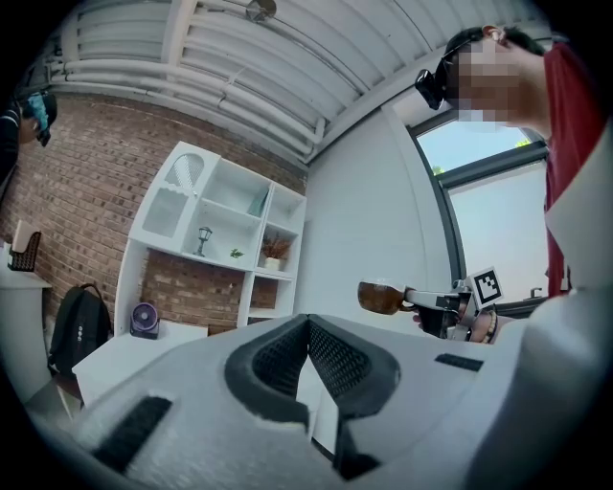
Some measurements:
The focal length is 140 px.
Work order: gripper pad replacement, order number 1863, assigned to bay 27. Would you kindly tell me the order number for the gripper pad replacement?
The order number is 1863.

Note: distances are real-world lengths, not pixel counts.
I want to know how far pixel (295, 373) is from pixel (356, 264). Roughly is fine.
Around 821 mm.

Using depth, how far is pixel (364, 288) from the cup at (380, 297)? Roughly is fine.
Around 40 mm.

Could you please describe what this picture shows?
A wide-angle view from a gripper shows a room with a brick wall, white shelving and a window, while a person in a red top with head-mounted gear is at the right, near a second gripper holding a brown, cup-like object.

Check: the cup at (380, 297) nearer than 500 mm to camera? Reply YES or NO.
YES.

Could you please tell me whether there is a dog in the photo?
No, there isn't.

